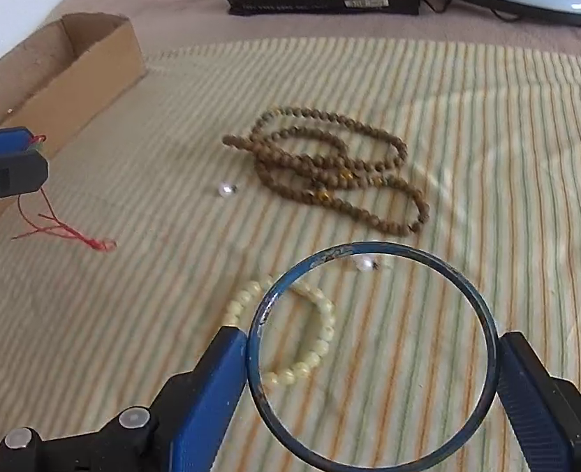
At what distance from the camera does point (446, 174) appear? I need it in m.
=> 0.254 metres
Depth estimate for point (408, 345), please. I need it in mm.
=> 195 millimetres
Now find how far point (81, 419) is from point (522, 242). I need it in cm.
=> 26.3 centimetres
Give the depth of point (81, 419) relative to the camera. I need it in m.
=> 0.198 metres
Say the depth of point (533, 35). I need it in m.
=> 0.357 metres
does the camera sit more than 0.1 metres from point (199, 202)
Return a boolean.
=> true
